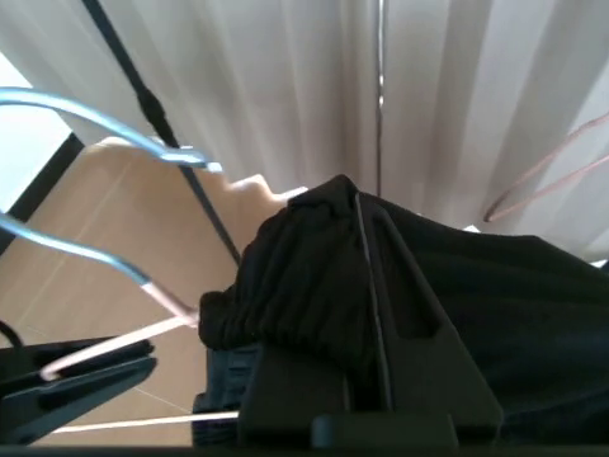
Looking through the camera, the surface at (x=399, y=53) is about 812mm away.
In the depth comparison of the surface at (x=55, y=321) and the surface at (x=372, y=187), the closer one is the surface at (x=372, y=187).
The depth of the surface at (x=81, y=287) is 1475mm.
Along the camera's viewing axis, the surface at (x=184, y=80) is 1170mm out.
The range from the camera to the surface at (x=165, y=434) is 1186mm.
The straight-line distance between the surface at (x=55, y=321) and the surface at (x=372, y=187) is 1160mm.
